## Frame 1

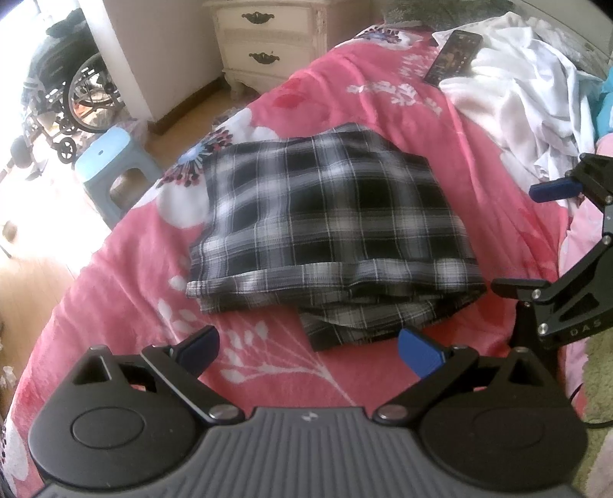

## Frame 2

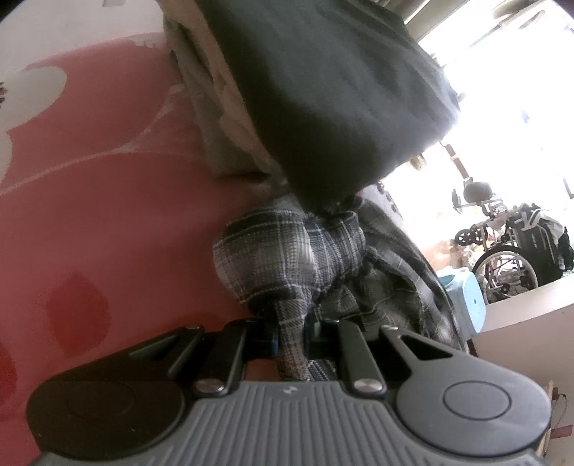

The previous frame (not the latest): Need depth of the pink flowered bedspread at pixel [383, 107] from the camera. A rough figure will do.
40 centimeters.

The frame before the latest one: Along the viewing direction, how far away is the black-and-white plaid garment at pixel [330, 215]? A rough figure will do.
25 centimeters.

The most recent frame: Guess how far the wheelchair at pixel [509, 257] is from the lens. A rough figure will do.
122 centimeters.

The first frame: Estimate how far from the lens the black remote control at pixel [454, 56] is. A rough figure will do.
39 centimeters.

